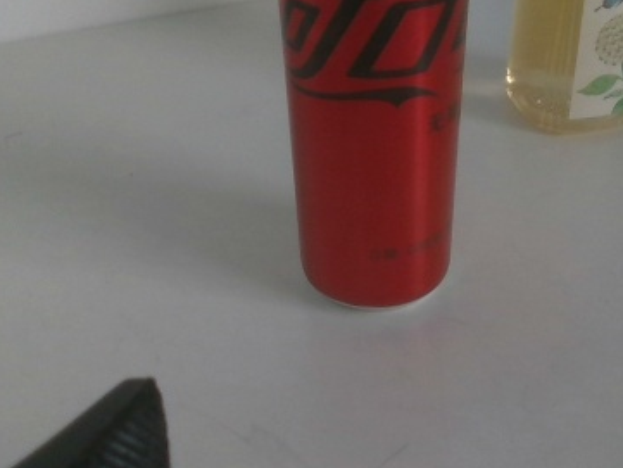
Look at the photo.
<question>Specify the displacement of the fingertips to the red can at <373, 106>, resolved along the gripper's left-right, up-down and forward-back axes. A rough figure will do. Reply in plain English.</question>
<answer>6 mm left, 25 mm up and 118 mm forward in the gripper frame.</answer>
